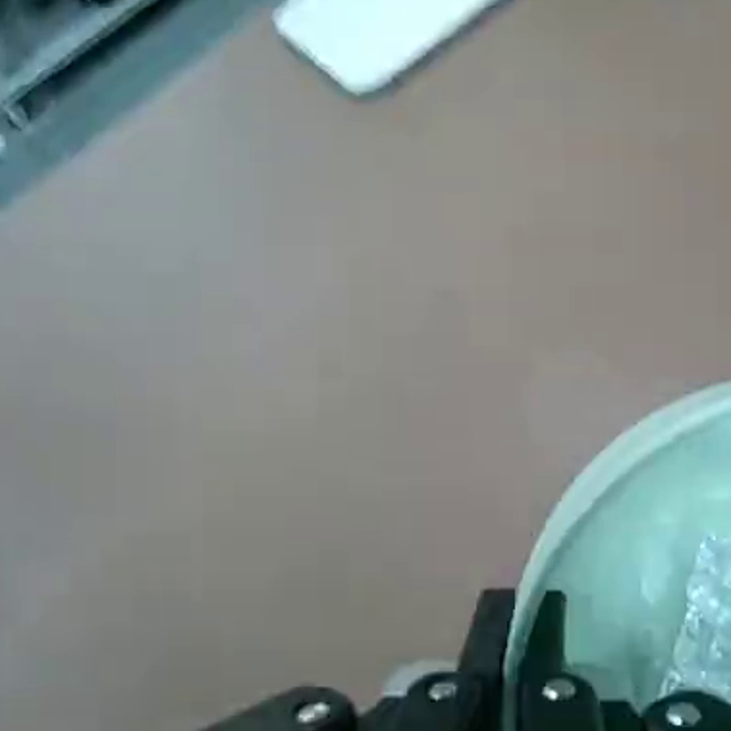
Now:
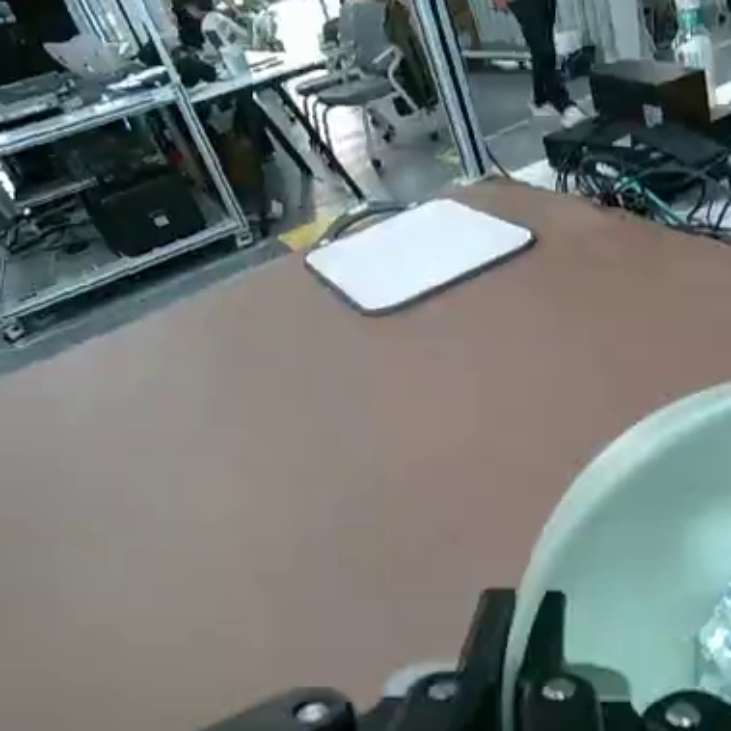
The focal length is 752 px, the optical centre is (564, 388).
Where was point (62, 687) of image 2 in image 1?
[134, 576]
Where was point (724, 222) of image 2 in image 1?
out of view
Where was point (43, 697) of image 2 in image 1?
[119, 586]
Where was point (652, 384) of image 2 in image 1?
[694, 173]
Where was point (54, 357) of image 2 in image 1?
[39, 187]
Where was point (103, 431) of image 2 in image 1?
[107, 278]
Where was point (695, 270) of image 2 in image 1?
out of view
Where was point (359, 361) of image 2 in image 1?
[355, 165]
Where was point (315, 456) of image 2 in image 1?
[325, 296]
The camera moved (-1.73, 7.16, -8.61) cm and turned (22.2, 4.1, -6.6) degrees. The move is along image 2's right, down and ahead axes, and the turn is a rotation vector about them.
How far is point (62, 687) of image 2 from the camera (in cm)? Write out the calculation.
Same point in image 1: (134, 576)
Lens distortion: small
With the camera's turn undone = (134, 576) rotated by (-22.2, -4.1, 6.6) degrees = (-77, 886)
Disparity in y = 886 - 687 = 199 px
Pixels from centre = 886 - 388 = 498 px
Depth = (focal length × move down - pixels from centre × move ahead) / disparity = (752 × 7.16 - 498 × (-8.61)) / 199 = (5384.32 - (-4287.78)) / 199 = 9672.1 / 199 = 48.6 cm
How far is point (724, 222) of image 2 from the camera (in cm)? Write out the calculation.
Same point in image 1: out of view, so can't triangulate
Estimated depth ≈ 89.5 cm
